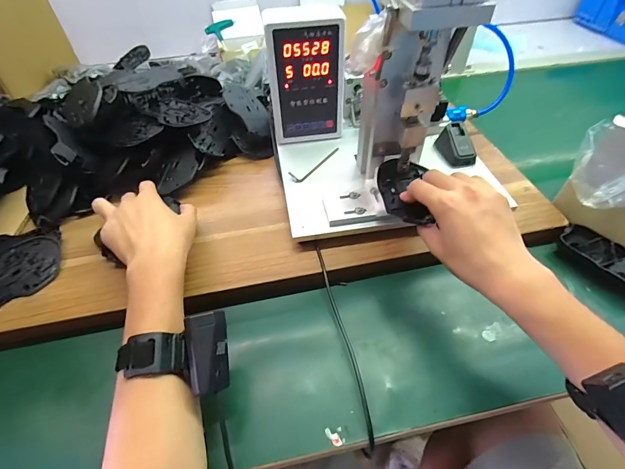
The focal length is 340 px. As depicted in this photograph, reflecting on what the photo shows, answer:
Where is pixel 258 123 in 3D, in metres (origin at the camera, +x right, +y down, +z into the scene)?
(-0.090, -0.184, 0.571)

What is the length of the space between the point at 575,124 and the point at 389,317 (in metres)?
1.147

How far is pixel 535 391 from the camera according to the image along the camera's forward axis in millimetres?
352

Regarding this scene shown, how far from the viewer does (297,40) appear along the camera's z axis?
458mm

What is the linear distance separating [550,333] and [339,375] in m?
0.200

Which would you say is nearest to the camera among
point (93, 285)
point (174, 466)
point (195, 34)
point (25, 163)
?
point (174, 466)

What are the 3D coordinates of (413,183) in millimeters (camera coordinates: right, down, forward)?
(106, -54, 362)

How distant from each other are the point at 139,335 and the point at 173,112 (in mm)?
361

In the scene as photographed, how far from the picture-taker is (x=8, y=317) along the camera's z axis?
392mm

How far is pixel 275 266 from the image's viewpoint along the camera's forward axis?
16.90 inches

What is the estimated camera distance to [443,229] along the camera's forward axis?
1.083 feet

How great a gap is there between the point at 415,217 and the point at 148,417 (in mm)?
316

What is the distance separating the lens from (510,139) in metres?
1.287

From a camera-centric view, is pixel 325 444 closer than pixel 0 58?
Yes

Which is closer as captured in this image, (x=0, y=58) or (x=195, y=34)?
(x=0, y=58)

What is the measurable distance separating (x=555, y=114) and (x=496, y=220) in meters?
1.126

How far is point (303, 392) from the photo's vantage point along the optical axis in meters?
0.358

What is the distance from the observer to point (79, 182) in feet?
1.620

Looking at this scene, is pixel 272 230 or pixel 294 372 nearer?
pixel 294 372

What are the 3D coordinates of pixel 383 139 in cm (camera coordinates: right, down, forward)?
(8.8, -11.8, 42.3)

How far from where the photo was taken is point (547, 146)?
122.5 cm

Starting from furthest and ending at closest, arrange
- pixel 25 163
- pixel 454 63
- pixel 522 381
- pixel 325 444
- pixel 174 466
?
pixel 454 63 > pixel 25 163 > pixel 522 381 > pixel 325 444 > pixel 174 466

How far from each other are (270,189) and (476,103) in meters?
0.652
